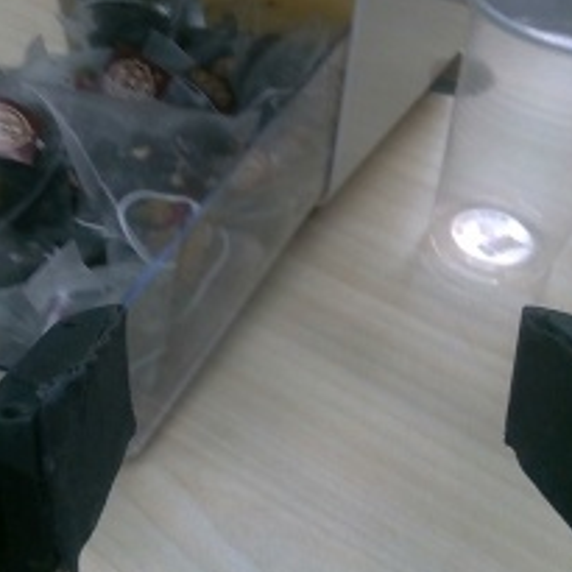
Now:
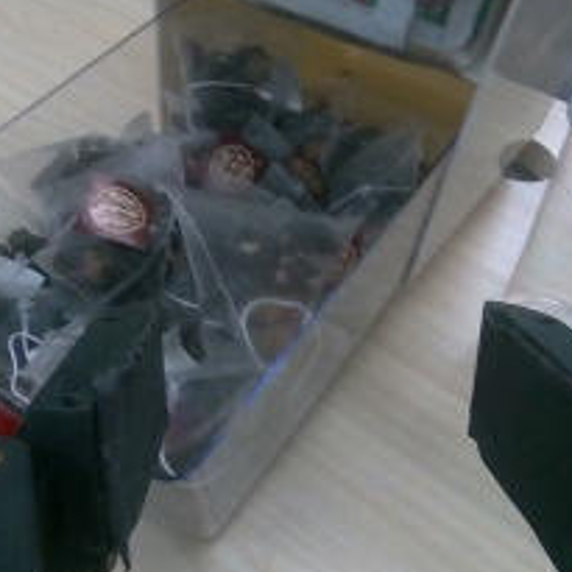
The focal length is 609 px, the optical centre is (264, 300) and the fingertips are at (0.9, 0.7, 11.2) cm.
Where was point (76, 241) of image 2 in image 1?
out of view
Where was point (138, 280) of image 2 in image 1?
[35, 201]
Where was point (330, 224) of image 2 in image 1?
[226, 123]
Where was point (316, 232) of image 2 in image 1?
[212, 132]
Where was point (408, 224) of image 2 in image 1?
[316, 126]
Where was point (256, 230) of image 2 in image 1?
[147, 133]
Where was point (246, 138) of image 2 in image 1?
[147, 55]
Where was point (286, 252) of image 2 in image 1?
[180, 155]
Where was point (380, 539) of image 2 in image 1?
[311, 447]
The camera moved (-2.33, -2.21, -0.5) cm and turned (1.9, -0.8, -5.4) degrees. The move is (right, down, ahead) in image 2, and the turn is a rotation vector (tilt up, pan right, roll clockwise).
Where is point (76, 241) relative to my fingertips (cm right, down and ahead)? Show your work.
Same point in image 1: out of view, so can't triangulate
Depth by eye ≈ 17.0 cm
Right of the camera = (x - centre x) * depth / focal length = (76 - 264) * 17.0 / 609 = -5.2 cm
Down from the camera = (y - centre y) * depth / focal length = (241 - 300) * 17.0 / 609 = -1.6 cm
Offset = (right, down, depth) - fingertips = (-5.2, -1.6, 17.0) - (0.9, 0.7, 11.2) = (-6.1, -2.3, 5.8) cm
Would closing now pinch that exact spot? no
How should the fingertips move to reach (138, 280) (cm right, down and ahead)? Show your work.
Same point in image 1: (35, 201)
Lens distortion: small
Corrected for the turn = (35, 201) rotated by (-1.9, 0.8, 5.4) degrees = (55, 202)
Parallax in x = 55 - 138 = -83 px
Pixels from centre = 55 - 264 = -209 px
Depth = (focal length * move right - pixels from centre * move ahead) / parallax = (609 * (-2.33) - (-209) * (-0.5)) / (-83) = (-1418.97 - 104.5) / (-83) = -1523.47 / (-83) = 18.4 cm
Right of the camera = (x - centre x) * depth / focal length = (138 - 264) * 18.4 / 609 = -3.8 cm
Down from the camera = (y - centre y) * depth / focal length = (280 - 300) * 18.4 / 609 = -0.6 cm
Offset = (right, down, depth) - fingertips = (-3.8, -0.6, 18.4) - (0.9, 0.7, 11.2) = (-4.7, -1.3, 7.2) cm
Would closing now pinch that exact spot? no
